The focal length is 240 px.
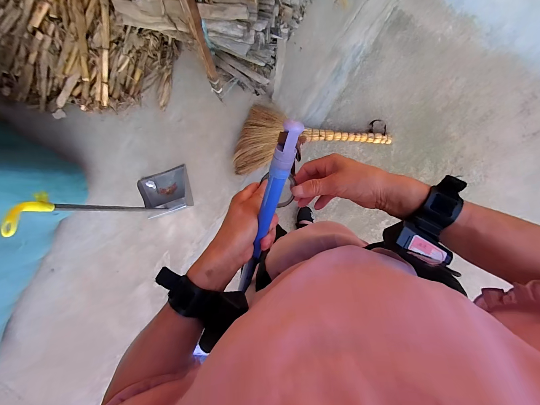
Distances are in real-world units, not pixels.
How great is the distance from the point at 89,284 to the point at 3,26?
1.311 metres

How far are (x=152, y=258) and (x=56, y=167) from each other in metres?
0.609

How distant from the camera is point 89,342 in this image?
138.9 centimetres

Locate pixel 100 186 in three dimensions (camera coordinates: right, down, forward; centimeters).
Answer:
(-83.1, -7.8, 115.9)

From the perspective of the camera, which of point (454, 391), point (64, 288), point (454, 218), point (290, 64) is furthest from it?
point (64, 288)

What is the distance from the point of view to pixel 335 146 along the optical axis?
119.7 cm

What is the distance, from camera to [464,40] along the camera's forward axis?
117.3cm

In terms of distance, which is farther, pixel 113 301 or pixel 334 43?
pixel 113 301

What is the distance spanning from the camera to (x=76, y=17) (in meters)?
1.092

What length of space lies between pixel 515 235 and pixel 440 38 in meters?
1.420

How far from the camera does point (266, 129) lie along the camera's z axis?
1158 mm

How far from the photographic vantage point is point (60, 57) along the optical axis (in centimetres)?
113.7

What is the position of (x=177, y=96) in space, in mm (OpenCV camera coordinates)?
(-470, -541, 1203)

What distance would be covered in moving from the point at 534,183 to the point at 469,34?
0.799 metres

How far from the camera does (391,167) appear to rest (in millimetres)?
1214

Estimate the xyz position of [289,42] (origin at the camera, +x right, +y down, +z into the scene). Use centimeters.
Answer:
(9.4, -77.3, 114.3)

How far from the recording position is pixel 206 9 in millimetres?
626

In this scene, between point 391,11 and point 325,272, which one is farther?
point 391,11

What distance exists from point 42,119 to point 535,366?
6.151 ft

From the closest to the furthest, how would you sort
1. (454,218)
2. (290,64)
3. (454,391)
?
(454,391)
(454,218)
(290,64)

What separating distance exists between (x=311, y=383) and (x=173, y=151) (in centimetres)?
125.6

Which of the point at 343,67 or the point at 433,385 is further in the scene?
the point at 343,67

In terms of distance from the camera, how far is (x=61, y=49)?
3.715 ft
